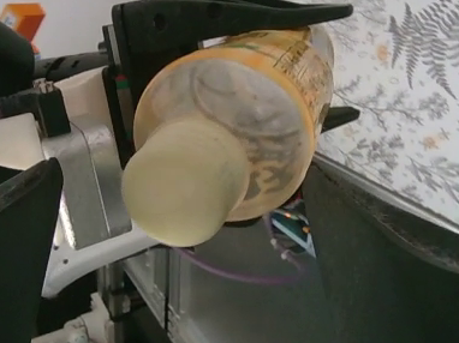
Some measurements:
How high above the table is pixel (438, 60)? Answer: 0.0 inches
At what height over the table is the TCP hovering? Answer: 12.7 inches
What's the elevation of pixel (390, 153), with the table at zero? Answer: 0.0 inches
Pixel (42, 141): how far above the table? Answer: 14.0 inches
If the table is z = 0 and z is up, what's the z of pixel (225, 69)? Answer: 12.0 inches
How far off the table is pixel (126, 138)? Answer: 12.3 inches
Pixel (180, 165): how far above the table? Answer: 13.2 inches
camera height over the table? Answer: 15.2 inches
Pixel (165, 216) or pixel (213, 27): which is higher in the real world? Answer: Pixel (165, 216)
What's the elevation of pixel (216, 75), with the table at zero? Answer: 12.1 inches
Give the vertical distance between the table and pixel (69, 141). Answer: 13.8 inches
